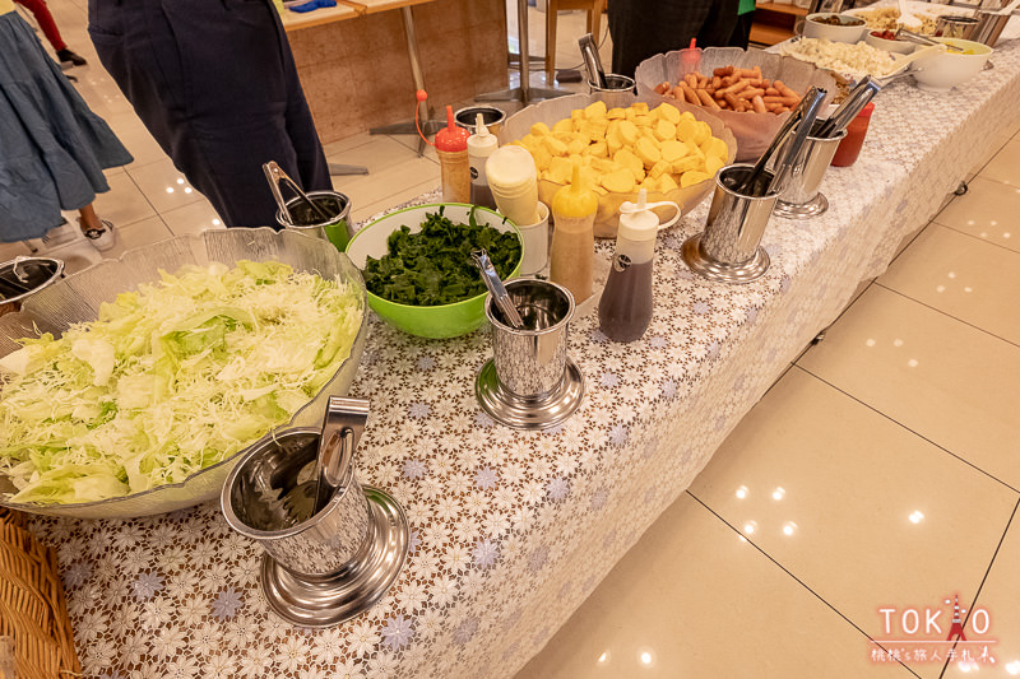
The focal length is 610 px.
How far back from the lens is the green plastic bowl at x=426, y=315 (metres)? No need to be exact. Depth: 0.79 metres.
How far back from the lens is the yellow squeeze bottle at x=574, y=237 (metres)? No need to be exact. Depth: 0.84 metres.
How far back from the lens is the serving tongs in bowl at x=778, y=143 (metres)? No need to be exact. Depth: 0.89 metres.
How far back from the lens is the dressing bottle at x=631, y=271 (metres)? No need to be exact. Depth: 0.81 metres.
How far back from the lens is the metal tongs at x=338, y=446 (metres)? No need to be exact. Depth: 0.56 metres.
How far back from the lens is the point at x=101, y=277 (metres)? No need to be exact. Depth: 0.83 metres.
